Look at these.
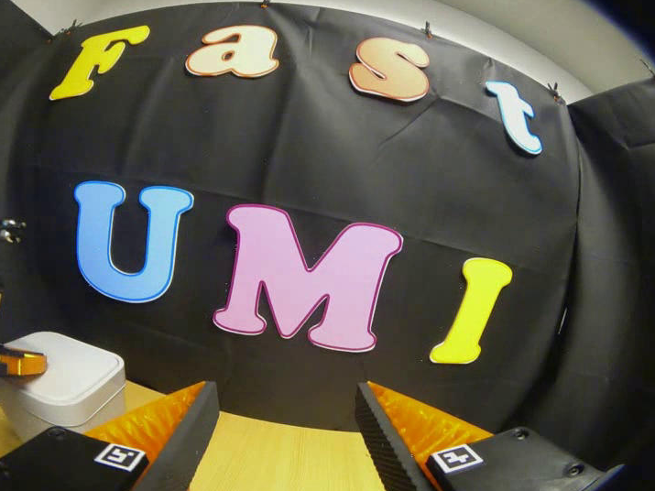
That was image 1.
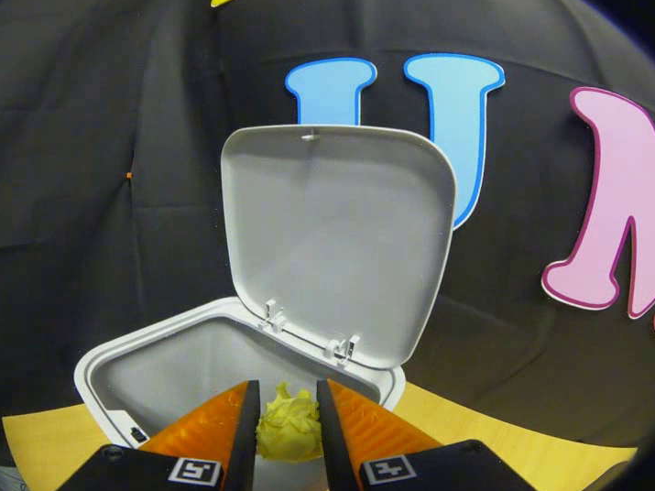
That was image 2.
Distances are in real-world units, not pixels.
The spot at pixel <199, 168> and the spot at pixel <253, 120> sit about nine inches from each other.
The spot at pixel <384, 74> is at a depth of sixteen inches.
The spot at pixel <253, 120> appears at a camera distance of twenty-five inches.
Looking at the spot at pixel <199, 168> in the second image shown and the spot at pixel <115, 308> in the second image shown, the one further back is the spot at pixel <199, 168> in the second image shown.
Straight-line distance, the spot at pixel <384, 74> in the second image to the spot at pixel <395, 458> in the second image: twenty-one inches.
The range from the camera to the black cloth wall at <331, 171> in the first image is twenty-six inches.
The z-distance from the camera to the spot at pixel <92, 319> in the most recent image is twenty inches.
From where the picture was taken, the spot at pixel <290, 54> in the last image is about twenty inches away.
